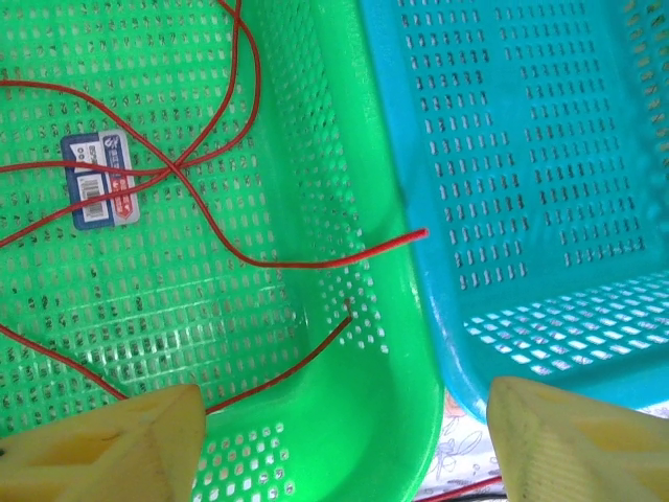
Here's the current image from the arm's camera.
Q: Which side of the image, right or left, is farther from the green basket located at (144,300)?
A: right
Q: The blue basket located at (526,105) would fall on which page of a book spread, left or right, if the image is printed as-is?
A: right
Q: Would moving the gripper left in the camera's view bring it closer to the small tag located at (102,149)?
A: yes
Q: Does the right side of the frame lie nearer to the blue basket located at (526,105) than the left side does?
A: yes
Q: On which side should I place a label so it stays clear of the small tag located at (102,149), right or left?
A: right
